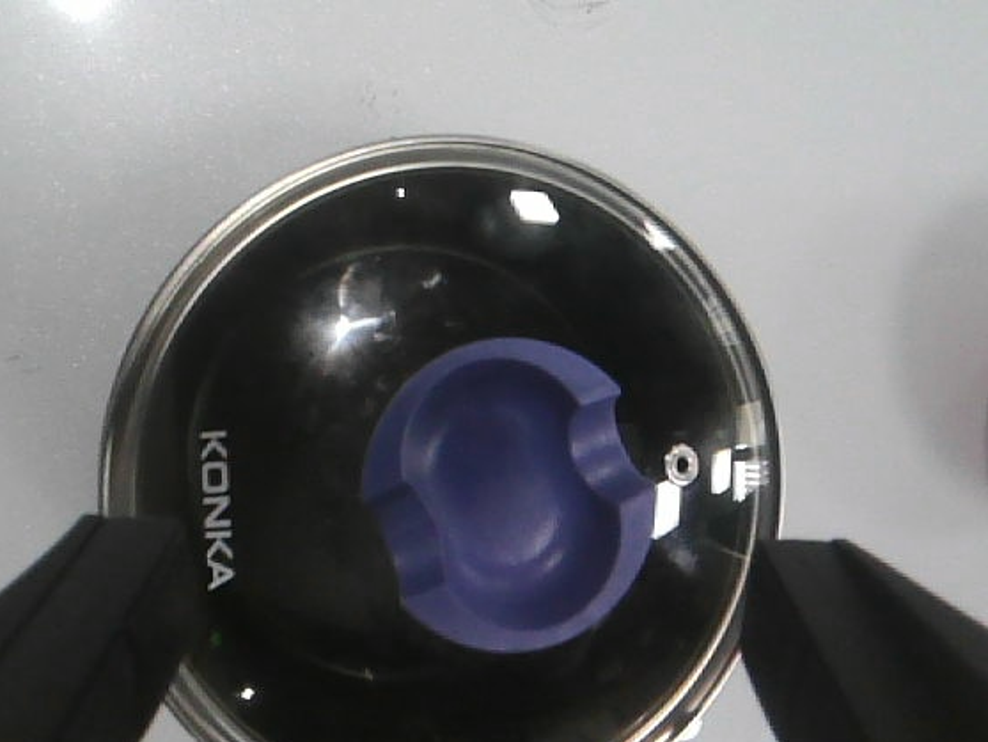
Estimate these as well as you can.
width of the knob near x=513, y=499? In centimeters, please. 5.3 cm
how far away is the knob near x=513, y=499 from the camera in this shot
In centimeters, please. 17.8 cm
